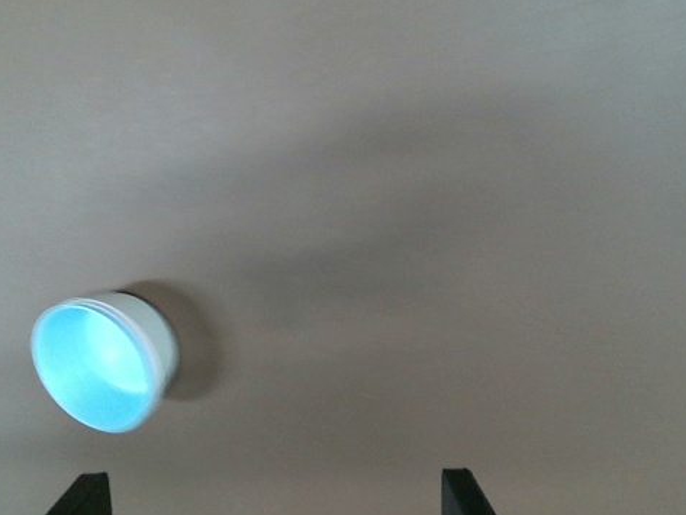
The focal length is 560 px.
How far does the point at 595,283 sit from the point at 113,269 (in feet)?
1.275

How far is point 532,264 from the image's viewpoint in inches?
15.24

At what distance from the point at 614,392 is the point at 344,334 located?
19.8 cm

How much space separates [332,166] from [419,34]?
0.343 ft

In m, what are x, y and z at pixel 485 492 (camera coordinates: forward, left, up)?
(0.452, -0.114, -0.190)

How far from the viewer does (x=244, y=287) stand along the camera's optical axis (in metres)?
0.462

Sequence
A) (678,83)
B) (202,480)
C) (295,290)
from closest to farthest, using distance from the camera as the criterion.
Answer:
(678,83) < (295,290) < (202,480)

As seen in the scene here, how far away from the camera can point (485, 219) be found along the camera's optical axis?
0.388 metres

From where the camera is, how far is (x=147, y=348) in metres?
0.440

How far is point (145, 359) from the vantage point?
0.441 metres

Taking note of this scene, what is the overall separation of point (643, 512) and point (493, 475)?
107 mm

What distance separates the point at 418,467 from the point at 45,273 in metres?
0.383

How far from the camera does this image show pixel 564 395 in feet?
1.340

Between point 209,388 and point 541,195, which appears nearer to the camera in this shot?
point 541,195

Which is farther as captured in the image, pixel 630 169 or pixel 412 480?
pixel 412 480

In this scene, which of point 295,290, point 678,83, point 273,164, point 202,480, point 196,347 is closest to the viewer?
point 678,83

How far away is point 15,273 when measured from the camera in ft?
1.727

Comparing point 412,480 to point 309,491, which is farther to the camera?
point 309,491

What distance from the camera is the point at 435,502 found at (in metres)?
0.468

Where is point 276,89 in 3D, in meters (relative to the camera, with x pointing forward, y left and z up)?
(0.403, 0.048, 0.120)

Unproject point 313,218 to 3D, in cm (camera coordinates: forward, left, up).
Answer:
(42.5, 2.2, 2.9)

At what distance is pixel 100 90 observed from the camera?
443mm

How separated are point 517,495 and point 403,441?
0.097m
